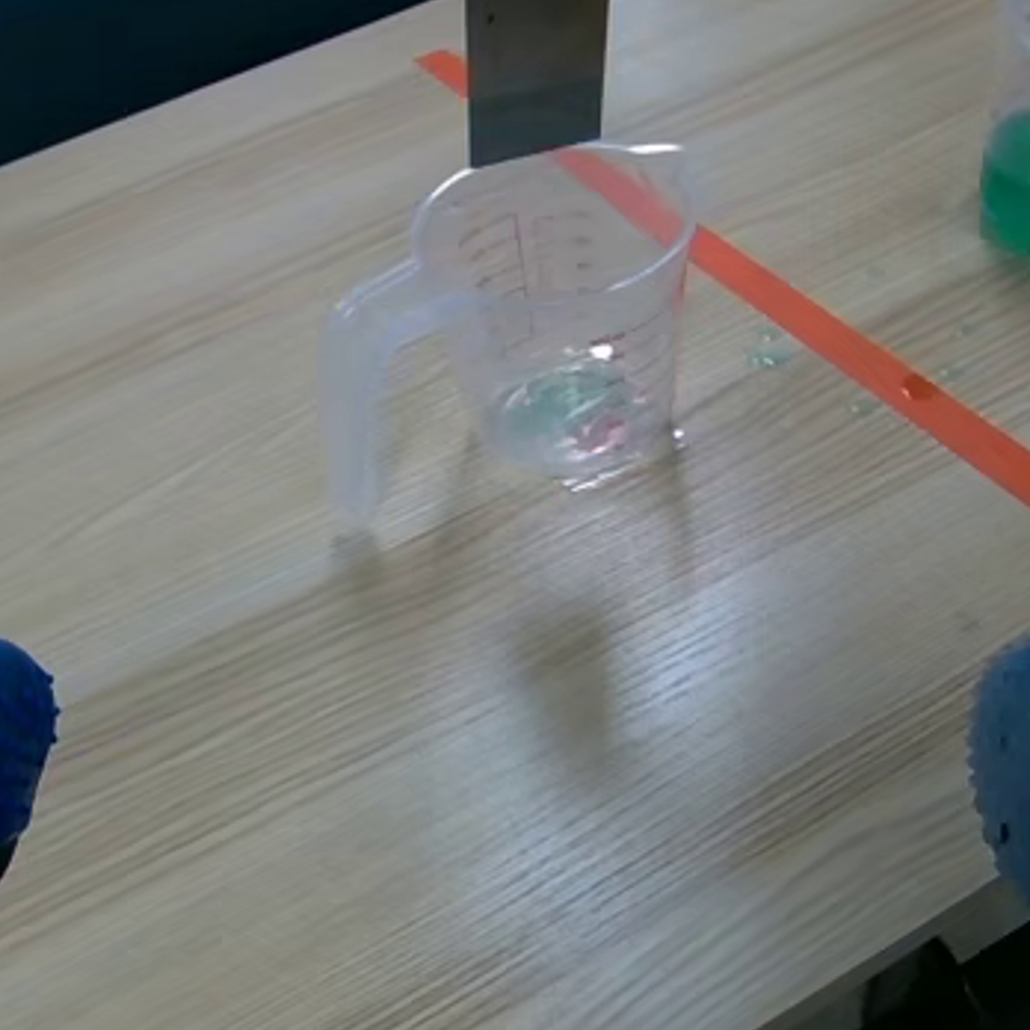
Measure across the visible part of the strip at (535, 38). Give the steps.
Physical size ~ 3.6 cm
Endpoints: (466, 38), (605, 38)
Size in the image = 605 - 466 = 139 px
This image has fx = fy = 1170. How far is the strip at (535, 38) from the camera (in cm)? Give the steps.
Depth = focal length * physical size / size in the image = 1170 * 3.6 / 139 = 30.3 cm
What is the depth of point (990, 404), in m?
0.410
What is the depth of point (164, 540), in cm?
42.8
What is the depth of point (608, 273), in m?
0.420
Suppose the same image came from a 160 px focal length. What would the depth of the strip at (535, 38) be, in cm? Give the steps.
Depth = focal length * physical size / size in the image = 160 * 3.6 / 139 = 4.1 cm
